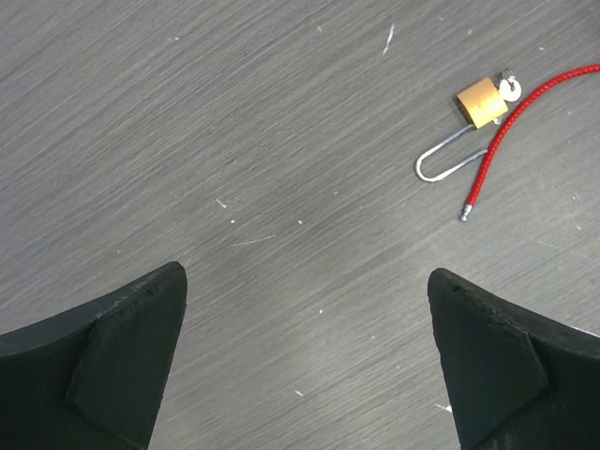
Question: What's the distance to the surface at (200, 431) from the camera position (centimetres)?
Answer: about 33.9 cm

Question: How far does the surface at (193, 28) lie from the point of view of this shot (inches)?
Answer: about 13.4 in

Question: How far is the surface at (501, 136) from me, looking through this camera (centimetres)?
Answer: about 29.9 cm

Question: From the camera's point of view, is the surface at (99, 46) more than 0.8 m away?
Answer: no

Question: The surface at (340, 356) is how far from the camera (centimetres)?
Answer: about 32.0 cm

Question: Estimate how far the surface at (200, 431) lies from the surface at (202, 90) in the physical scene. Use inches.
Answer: about 11.2 in

